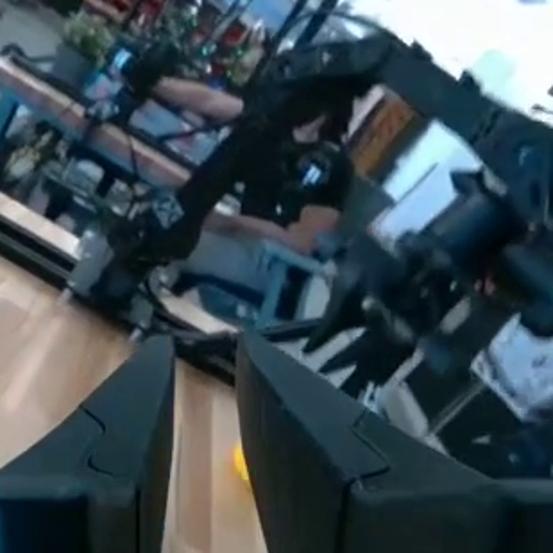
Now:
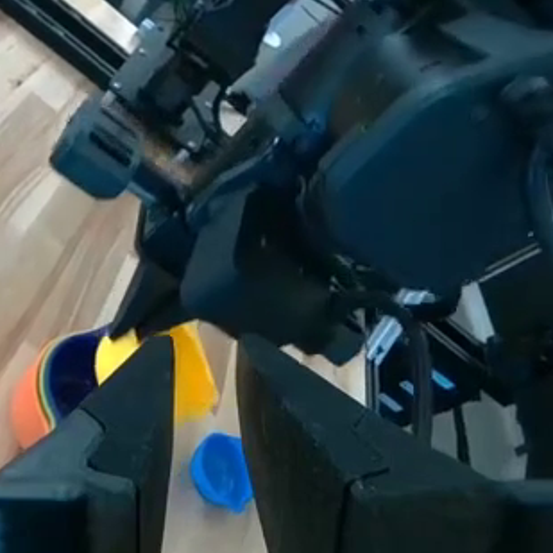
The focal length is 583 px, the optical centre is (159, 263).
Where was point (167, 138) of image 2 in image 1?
[121, 321]
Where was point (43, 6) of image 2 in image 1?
[3, 230]
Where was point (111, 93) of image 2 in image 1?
[69, 290]
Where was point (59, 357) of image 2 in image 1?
hidden
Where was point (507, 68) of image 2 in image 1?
moved
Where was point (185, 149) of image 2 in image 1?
[138, 328]
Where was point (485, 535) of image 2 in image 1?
on the gripper
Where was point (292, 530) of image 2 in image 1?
on the gripper
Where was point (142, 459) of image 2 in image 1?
on the gripper
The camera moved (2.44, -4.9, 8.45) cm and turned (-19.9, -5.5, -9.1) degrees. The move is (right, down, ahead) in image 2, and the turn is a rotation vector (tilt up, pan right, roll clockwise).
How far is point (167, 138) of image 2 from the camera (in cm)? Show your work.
Match in image 1: (121, 321)
Lens distortion: small
Corrected for the turn = (121, 321) rotated by (19.9, 5.5, 9.1) degrees = (185, 114)
Parallax in y = 114 - 138 = -24 px
Pixels from centre = 114 - 263 = -149 px
Depth = (focal length × move down - pixels from centre × move ahead) / parallax = (583 × (-4.9) - (-149) × 8.45) / (-24) = (-2856.7 - (-1259.05)) / (-24) = -1597.65 / (-24) = 66.6 cm
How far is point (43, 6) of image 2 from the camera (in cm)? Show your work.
Match in image 1: (3, 230)
Lens distortion: small
Corrected for the turn = (3, 230) rotated by (19.9, 5.5, 9.1) degrees = (75, -5)
Parallax in x = 75 - 43 = 32 px
Pixels from centre = 75 - 159 = -84 px
Depth = (focal length × move right - pixels from centre × move ahead) / parallax = (583 × 2.44 - (-84) × 8.45) / 32 = (1422.52 - (-709.8)) / 32 = 2132.32 / 32 = 66.6 cm
